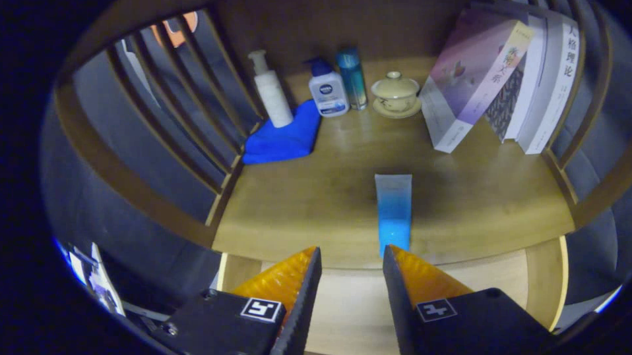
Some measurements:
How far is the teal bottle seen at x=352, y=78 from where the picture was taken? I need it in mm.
The teal bottle seen at x=352, y=78 sits about 318 millimetres away.
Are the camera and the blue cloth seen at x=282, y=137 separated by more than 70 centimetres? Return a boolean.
false
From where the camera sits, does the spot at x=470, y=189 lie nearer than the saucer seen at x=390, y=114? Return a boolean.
true
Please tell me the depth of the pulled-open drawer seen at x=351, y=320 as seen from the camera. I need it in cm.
Depth: 24.1 centimetres.
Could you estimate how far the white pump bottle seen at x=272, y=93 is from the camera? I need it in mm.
368 millimetres or so.
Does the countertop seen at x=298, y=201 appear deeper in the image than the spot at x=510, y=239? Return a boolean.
true
